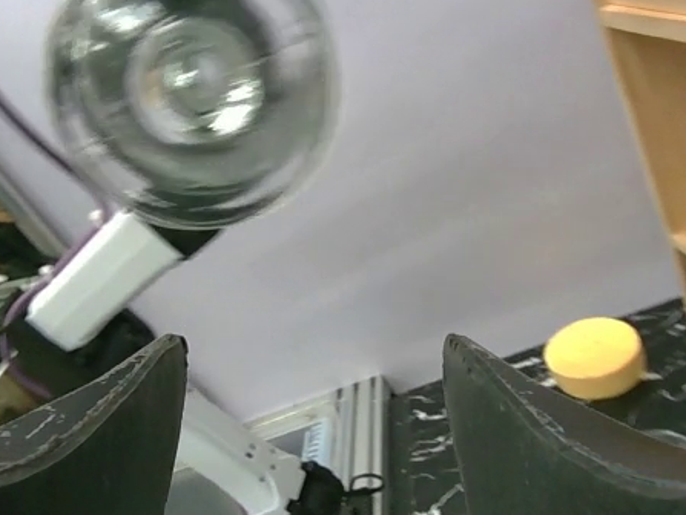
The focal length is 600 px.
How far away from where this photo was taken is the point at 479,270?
2.722ft

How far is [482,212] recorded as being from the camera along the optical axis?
0.784 metres

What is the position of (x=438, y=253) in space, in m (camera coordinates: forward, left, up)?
(0.820, -0.128, 0.005)

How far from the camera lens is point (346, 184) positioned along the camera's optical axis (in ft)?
2.555

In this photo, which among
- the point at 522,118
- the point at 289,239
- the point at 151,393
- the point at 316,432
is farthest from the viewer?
the point at 316,432

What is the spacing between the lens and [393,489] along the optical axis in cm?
75.4

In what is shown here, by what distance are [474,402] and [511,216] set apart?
0.699 metres

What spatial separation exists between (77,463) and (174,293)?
83.9cm

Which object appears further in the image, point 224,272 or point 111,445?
point 224,272

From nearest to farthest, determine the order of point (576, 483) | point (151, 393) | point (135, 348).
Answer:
1. point (576, 483)
2. point (151, 393)
3. point (135, 348)

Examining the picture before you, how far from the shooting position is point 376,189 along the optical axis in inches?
30.70

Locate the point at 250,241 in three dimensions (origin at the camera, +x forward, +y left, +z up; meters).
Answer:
(0.833, 0.128, 0.022)

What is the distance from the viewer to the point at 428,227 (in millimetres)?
802

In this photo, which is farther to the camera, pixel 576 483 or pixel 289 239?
pixel 289 239

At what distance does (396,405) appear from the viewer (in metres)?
0.878

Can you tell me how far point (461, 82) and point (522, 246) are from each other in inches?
9.33

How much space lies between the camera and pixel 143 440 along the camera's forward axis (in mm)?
109

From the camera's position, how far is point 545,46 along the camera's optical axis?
67.6 centimetres

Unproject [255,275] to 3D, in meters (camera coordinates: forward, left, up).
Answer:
(0.861, 0.126, -0.025)

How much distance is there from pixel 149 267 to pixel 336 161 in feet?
1.235

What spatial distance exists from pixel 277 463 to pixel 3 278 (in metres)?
0.599

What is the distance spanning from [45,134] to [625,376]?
774mm
